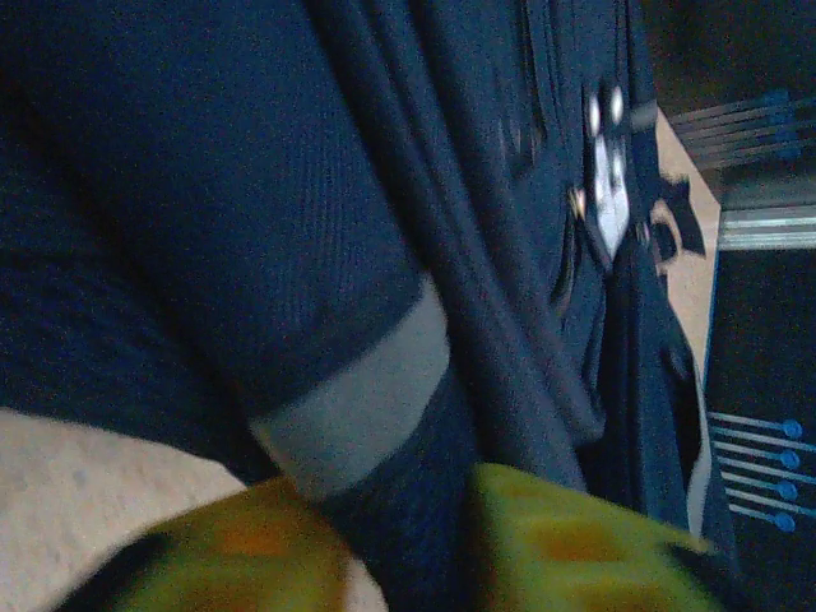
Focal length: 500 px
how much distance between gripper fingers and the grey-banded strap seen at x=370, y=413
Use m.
0.032 m in a straight line.
